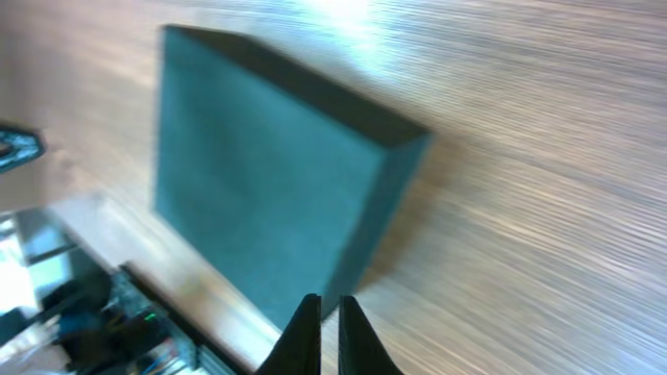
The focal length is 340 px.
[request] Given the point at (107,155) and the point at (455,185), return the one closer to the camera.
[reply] The point at (455,185)
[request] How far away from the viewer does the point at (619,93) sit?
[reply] 17.8cm
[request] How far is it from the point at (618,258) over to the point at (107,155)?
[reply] 63.8cm
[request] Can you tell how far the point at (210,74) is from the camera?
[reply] 23.1cm
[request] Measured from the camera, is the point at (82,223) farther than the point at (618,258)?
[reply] Yes
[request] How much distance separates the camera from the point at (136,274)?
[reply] 61.0cm
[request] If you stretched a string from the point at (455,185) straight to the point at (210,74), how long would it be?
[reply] 18.9cm
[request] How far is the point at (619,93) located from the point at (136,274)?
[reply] 69.8cm
